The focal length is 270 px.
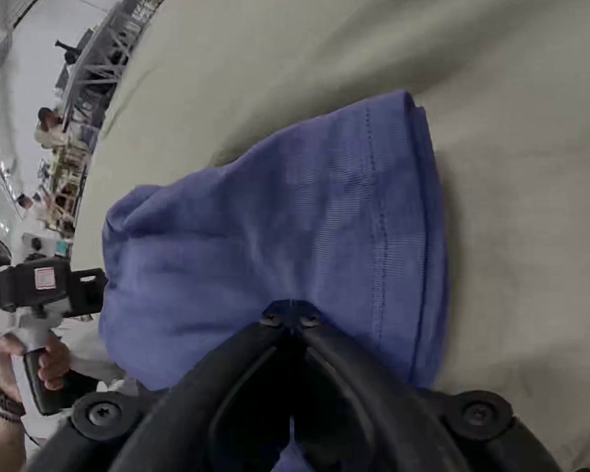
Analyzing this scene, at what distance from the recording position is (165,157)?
11.56 inches

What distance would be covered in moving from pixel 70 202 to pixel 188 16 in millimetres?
4196

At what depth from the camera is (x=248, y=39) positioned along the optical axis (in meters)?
0.216

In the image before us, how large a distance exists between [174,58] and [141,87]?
208 mm

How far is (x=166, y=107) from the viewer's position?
331 millimetres

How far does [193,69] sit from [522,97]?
0.359 metres

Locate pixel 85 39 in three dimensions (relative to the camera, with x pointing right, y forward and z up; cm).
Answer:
(-214.3, 164.9, 184.5)

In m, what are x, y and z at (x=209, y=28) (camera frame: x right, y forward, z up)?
(-0.126, 0.299, 0.294)

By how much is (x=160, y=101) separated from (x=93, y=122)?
7.923ft

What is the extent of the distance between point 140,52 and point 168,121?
2.621 ft

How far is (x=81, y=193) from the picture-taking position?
1.599m

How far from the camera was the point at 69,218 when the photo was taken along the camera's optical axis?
320.6 cm

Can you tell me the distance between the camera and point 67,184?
3.128 meters

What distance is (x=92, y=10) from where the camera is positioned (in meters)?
4.460

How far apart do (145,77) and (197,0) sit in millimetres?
224

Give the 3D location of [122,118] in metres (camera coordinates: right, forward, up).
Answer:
(-0.463, 0.577, 0.293)

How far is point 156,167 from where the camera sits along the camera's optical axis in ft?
1.012

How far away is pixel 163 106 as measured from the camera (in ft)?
1.133
